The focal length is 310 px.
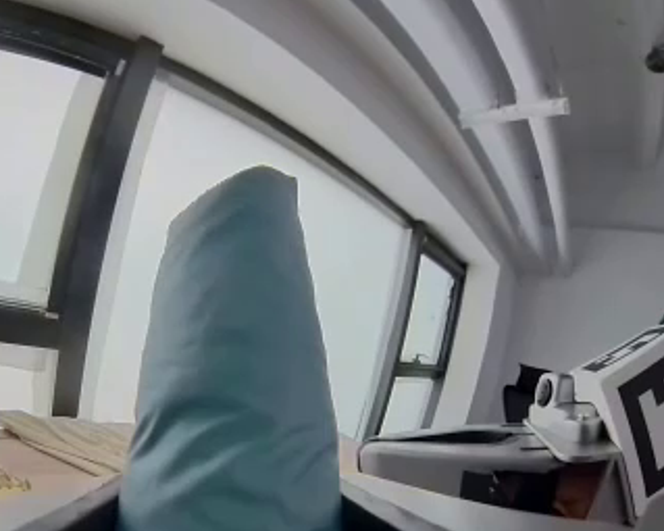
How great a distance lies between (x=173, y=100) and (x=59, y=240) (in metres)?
0.612

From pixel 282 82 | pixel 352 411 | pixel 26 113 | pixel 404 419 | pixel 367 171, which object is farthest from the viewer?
pixel 404 419

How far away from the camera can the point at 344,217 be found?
1602mm

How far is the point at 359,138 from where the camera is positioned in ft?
4.179

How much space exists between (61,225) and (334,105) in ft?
3.132

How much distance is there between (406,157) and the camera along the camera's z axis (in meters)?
1.355

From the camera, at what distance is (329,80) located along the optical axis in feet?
3.215

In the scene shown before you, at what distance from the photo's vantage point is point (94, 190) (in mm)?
658

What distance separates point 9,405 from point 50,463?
0.488m

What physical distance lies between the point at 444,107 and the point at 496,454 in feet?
4.933

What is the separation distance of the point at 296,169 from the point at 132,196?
71.4cm

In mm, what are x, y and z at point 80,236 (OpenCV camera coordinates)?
(-618, -100, 627)

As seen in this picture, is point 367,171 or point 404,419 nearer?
point 367,171

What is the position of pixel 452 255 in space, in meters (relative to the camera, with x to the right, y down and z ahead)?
(0.919, -0.091, 2.503)

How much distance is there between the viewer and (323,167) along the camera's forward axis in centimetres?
143.7

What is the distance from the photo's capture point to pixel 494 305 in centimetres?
258.4

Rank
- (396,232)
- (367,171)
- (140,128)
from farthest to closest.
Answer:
(396,232), (367,171), (140,128)

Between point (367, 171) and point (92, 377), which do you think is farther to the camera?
point (367, 171)

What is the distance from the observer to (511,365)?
337.8cm

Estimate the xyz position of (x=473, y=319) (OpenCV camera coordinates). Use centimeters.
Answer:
(116.6, 40.6, 261.5)

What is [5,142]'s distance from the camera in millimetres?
530

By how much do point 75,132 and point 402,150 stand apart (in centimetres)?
116.6
